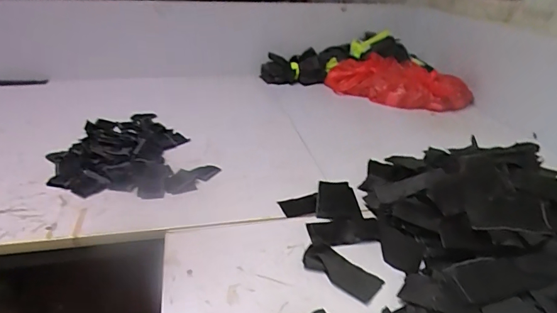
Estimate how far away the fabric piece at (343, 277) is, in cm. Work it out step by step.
Opposite edges: (306, 250), (376, 293)
Physical size ≈ 11.4 cm
Apparent size = sqrt((376 - 306)^2 + (293 - 250)^2) = 82 px
Focal length ≈ 410 px
Distance = focal length * physical size / apparent size = 410 * 11.4 / 82 = 57.0 cm
